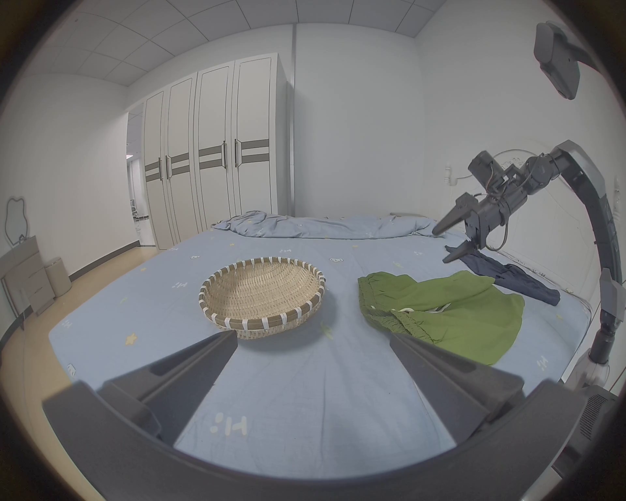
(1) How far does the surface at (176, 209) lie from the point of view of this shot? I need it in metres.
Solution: 1.390 m
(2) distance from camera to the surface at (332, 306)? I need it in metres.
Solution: 0.389 m
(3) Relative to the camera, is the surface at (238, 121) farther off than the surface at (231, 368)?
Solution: yes
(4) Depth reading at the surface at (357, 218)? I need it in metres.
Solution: 1.133 m
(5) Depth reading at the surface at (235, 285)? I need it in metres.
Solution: 0.426 m
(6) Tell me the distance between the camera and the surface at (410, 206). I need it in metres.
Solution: 1.839 m
